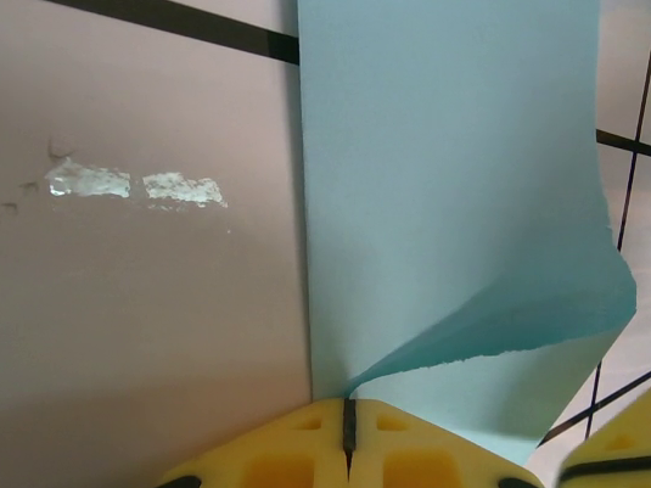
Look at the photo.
In the actual world, the paper seen at (443, 196) is how far from the point at (582, 405), in mm? Just the number.
Answer:
122
i need the depth for the paper seen at (443, 196)
(Unit: mm) Just the number.
Answer:
104
Which of the point at (337, 184) and the point at (637, 35) is at the greater distance from the camera?
Answer:
point at (637, 35)
Distance from camera: which is greater, the point at (582, 405) or the point at (222, 293)?
Answer:
point at (582, 405)
I need the actual distance from the point at (632, 235) to the point at (296, 323), not the on-screen one. (Unit: mm) Just the number.
Answer:
154
What is the Euclidean distance between the point at (224, 471) and the point at (637, 35), in mm? Just the number.
Answer:
175
